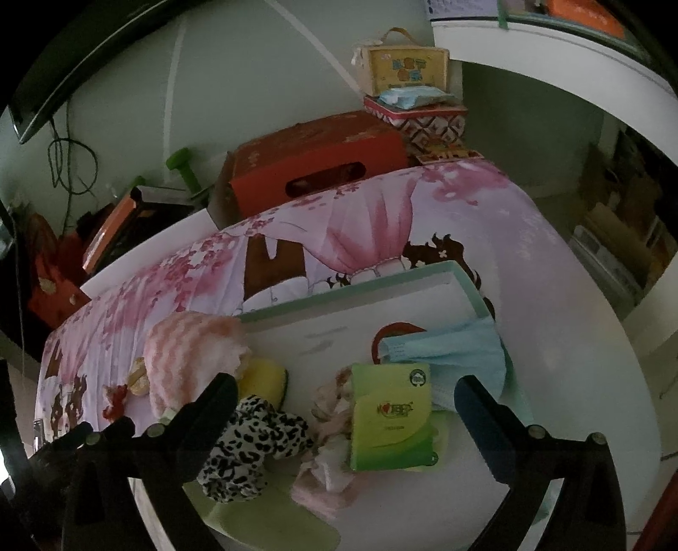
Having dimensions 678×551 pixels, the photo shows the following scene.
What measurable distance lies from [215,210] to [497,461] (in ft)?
1.616

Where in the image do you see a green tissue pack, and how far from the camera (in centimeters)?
(392, 416), 13.6 centimeters

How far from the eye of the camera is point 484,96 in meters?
0.579

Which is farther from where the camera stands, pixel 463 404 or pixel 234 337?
pixel 234 337

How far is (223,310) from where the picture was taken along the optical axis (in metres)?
0.288

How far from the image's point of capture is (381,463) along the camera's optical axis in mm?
125

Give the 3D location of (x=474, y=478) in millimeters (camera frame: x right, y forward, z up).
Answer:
(98, 143, -134)

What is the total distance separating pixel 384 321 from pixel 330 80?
63.0 cm

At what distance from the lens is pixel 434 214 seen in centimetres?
30.7

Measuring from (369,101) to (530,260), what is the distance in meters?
0.528

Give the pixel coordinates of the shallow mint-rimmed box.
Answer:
(360, 282)

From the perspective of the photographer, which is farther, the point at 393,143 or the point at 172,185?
the point at 172,185

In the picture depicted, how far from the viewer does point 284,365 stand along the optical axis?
0.229 metres

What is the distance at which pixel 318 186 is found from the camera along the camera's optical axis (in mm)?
447

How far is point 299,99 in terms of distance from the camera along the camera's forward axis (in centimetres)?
51.3

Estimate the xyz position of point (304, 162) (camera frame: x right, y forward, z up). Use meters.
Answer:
(-0.069, 0.419, 0.244)

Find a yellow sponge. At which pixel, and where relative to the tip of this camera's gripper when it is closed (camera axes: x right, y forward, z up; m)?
(263, 377), offset (-0.064, 0.064, -0.026)

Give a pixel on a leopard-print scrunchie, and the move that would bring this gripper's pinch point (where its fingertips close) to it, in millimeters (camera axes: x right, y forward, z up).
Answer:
[250,445], offset (-56, 1, -50)

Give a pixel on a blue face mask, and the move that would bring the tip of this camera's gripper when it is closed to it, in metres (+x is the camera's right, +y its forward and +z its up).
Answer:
[449, 348], offset (0.069, 0.030, 0.004)

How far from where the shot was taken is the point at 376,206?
336 mm

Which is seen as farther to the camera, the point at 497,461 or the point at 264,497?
the point at 264,497

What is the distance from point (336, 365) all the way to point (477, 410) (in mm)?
152
